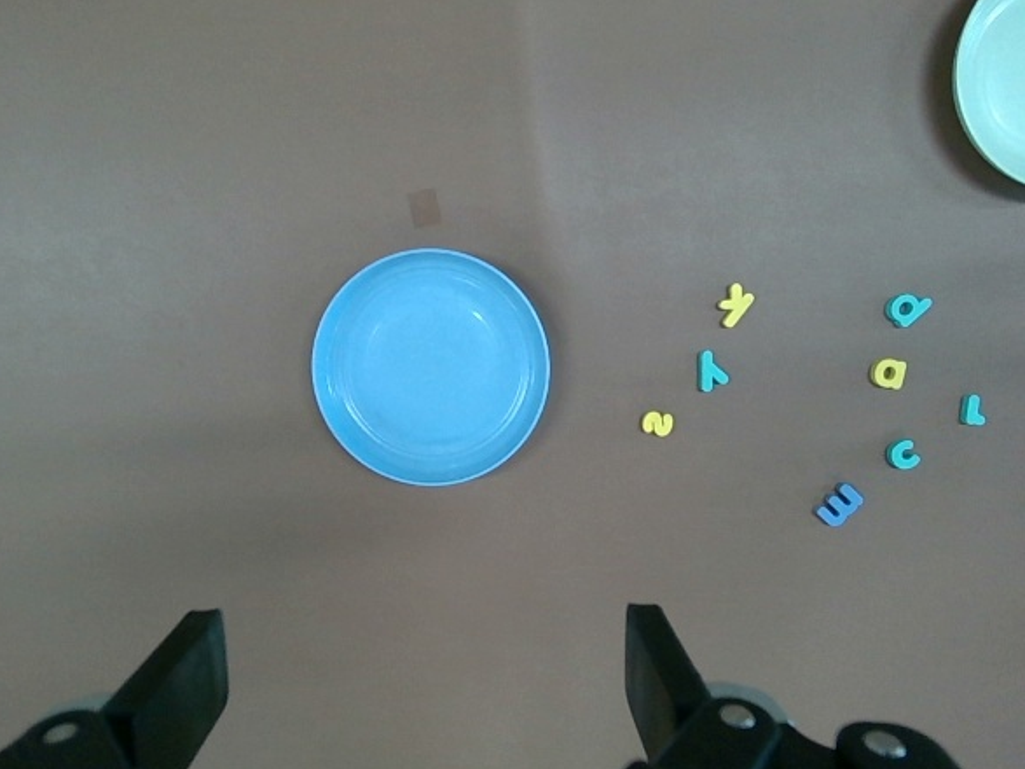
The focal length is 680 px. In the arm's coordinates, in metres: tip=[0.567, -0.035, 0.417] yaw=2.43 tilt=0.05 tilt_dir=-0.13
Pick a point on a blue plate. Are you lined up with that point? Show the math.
Blue plate: at (428, 357)
Going straight down, the gripper lands at: (478, 381)
Error right in the image ≈ -0.042 m
Error up in the image ≈ 0.022 m
Image right, in the arm's axes = (cos(yaw), sin(yaw)) = (cos(2.43), sin(2.43)) = (-0.757, 0.653)
Image up, in the arm's axes = (-sin(yaw), cos(yaw)) = (-0.653, -0.757)
Move = error right × image right + error up × image up = -0.042 × (-0.757, 0.653) + 0.022 × (-0.653, -0.757) = (0.017, -0.044) m
Target = tip + move = (0.567, -0.035) + (0.017, -0.044) = (0.584, -0.079) m
Length of the move = √(0.017² + (-0.044)²) = 0.047 m
Lined up (within 0.02 m)? 0.047 ≥ 0.02, so no
